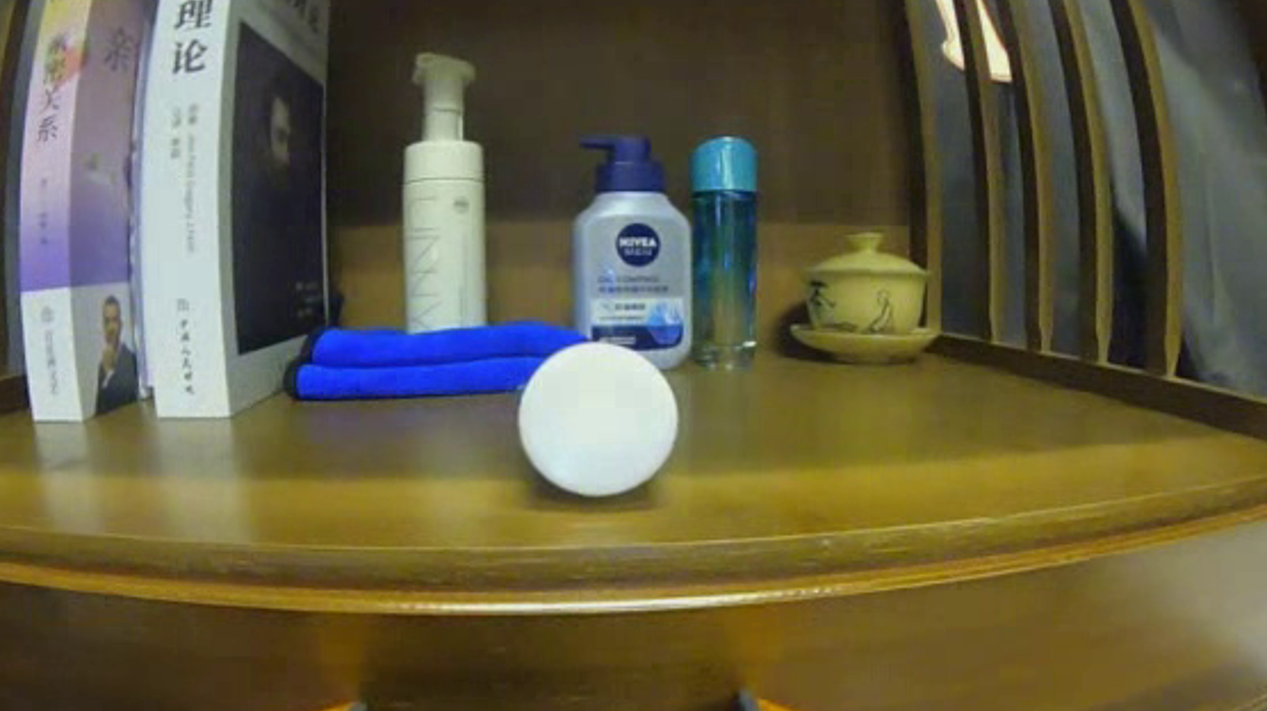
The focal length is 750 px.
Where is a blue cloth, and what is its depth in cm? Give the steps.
Position in the image: (354, 347)
Edges: (308, 350), (583, 340)
Span in the image = sqrt((583 - 308)^2 + (350 - 340)^2) = 275 px
Real span ≈ 12.7 cm
Distance = focal length * real span / span in the image = 750 * 12.7 / 275 = 34.6 cm
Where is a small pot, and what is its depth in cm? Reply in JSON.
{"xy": [862, 283], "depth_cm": 39.8}
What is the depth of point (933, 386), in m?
0.331
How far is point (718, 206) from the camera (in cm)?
38.5
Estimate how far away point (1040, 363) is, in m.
0.343
